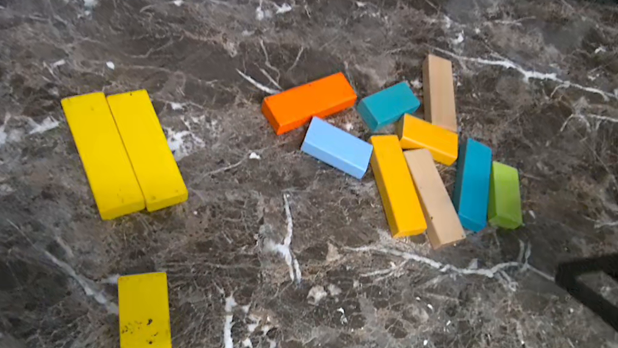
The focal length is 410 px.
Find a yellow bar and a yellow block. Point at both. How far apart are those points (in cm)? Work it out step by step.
Yellow bar: pixel (389, 166), depth ~ 37.3 cm
Yellow block: pixel (112, 179), depth ~ 28.9 cm
Gap in the image plane ~ 20.9 cm
Depth gap = 37.3 - 28.9 = 8.4 cm
Total distance = sqrt(gap in the image plane**2 + depth gap**2) = sqrt(20.9**2 + 8.4**2) = 22.5 cm
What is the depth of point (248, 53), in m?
0.388
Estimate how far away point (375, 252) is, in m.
0.351
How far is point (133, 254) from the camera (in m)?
0.289
